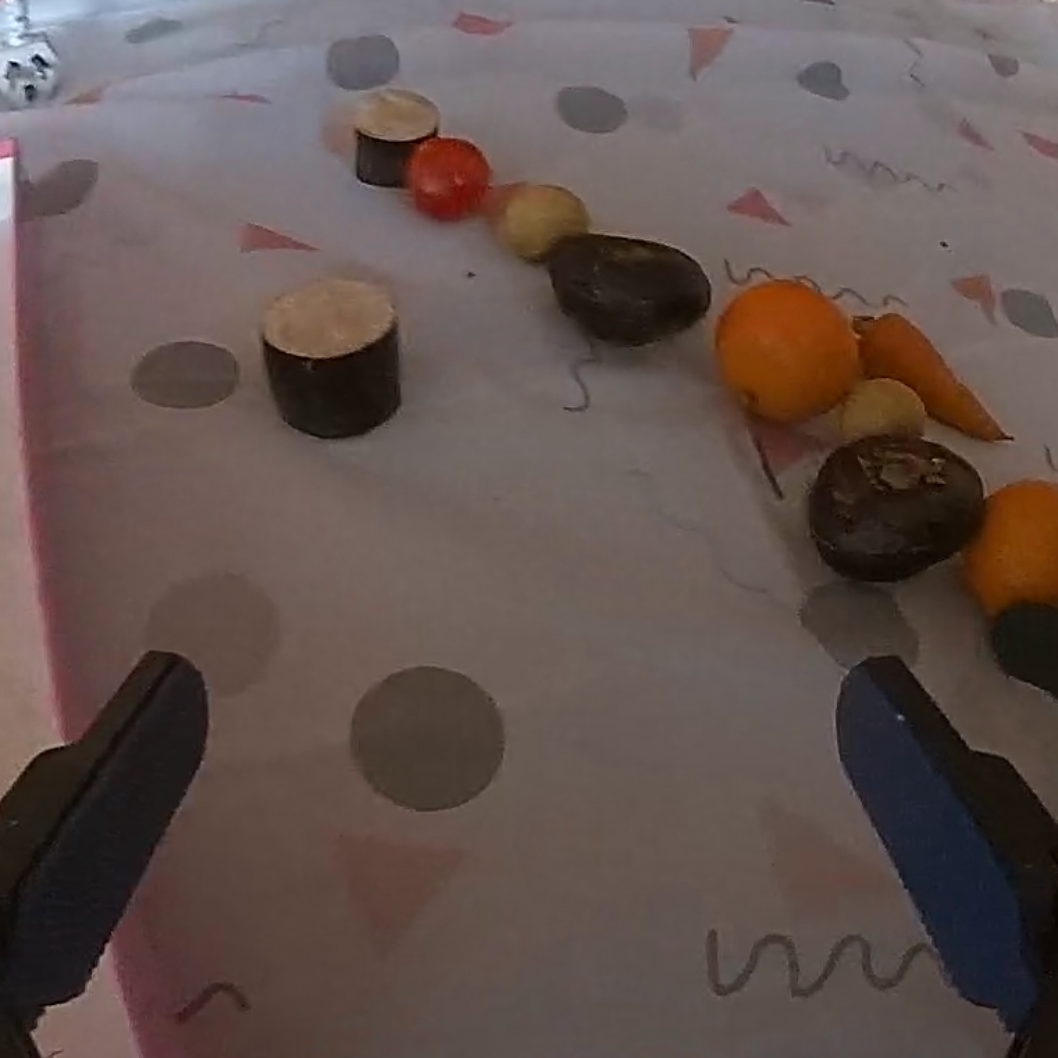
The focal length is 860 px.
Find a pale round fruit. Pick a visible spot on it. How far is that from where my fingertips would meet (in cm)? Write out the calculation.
Where the fingertips would meet: at (517, 638), depth ~ 13.1 cm
Pale round fruit: at (542, 223), depth ~ 26.8 cm
Ahead = object depth - fingertip depth = 26.8 - 13.1 = 13.7 cm
Right of the fingertips ~ 0.8 cm
Down from the fingertips ~ -9.6 cm
Total distance = sqrt(ahead**2 + right**2 + down**2) = sqrt(13.7**2 + 0.8**2 + (-9.6)**2) = 16.7 cm
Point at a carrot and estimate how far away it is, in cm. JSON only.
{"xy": [928, 371], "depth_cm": 24.4}
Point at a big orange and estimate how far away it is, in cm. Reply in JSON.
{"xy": [786, 348], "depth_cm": 21.8}
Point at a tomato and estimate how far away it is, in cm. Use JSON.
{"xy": [448, 177], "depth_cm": 27.7}
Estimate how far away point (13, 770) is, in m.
0.14
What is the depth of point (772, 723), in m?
0.17
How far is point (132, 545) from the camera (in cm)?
18.4
